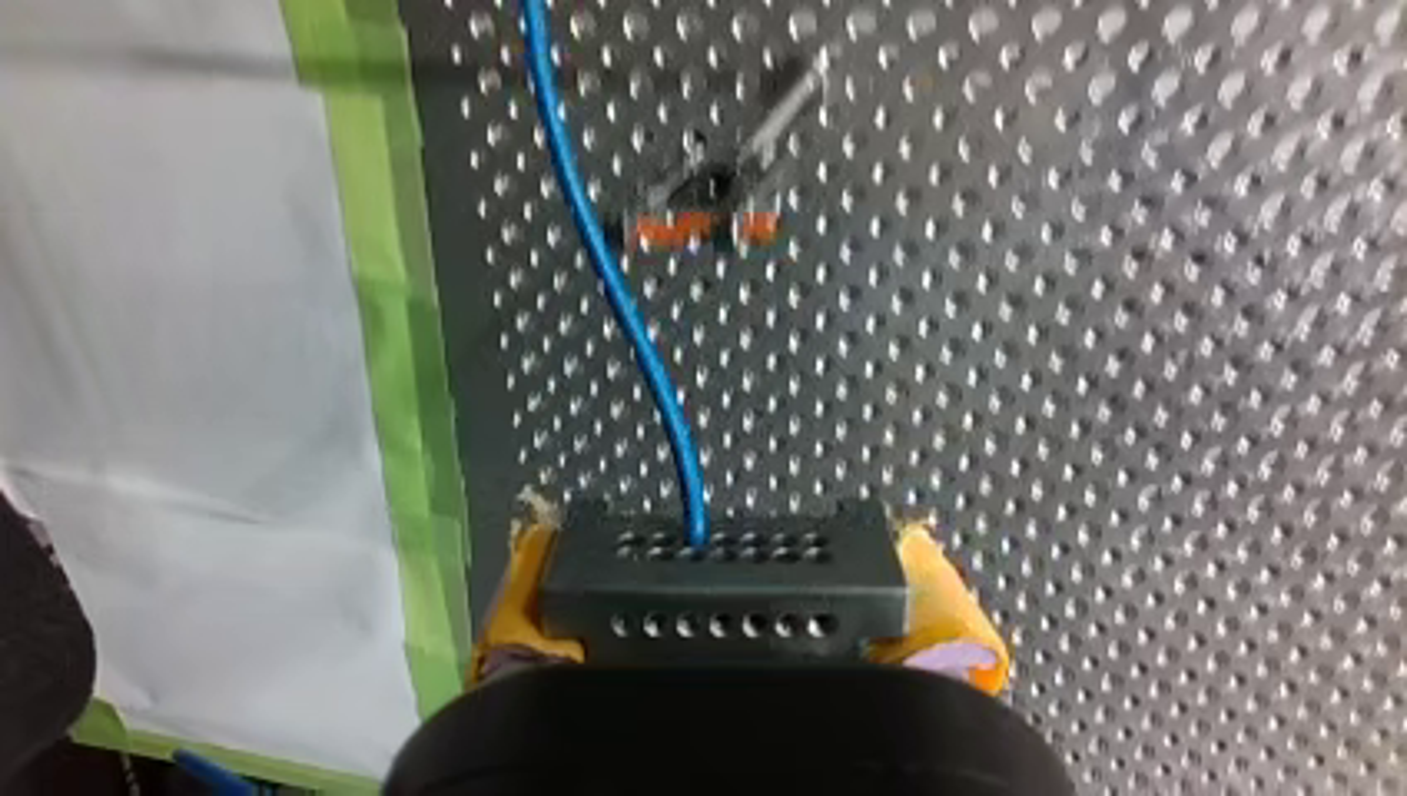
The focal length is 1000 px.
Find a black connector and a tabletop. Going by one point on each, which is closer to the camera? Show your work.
Black connector: at (721, 565), depth ~ 12.2 cm
Tabletop: at (1080, 333), depth ~ 37.3 cm
Depths: 12.2 < 37.3
Answer: black connector
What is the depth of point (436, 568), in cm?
52.0
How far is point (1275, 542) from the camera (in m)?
0.396
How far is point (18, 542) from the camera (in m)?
0.629
